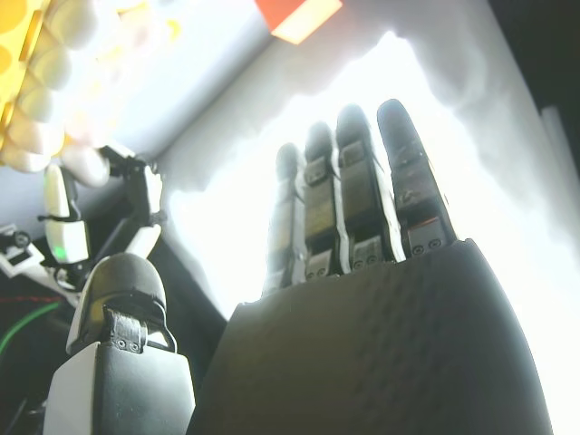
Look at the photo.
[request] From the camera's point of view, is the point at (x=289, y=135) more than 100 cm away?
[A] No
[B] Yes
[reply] A
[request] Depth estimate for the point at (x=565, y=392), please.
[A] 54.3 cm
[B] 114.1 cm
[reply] A
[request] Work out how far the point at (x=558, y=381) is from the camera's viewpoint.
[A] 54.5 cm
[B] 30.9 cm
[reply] A
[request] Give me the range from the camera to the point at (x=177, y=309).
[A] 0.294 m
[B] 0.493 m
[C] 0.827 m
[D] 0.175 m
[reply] C
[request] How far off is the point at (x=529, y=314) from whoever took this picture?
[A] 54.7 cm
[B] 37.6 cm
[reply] A
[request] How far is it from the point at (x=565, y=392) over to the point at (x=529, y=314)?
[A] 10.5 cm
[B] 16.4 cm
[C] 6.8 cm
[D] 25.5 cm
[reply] B
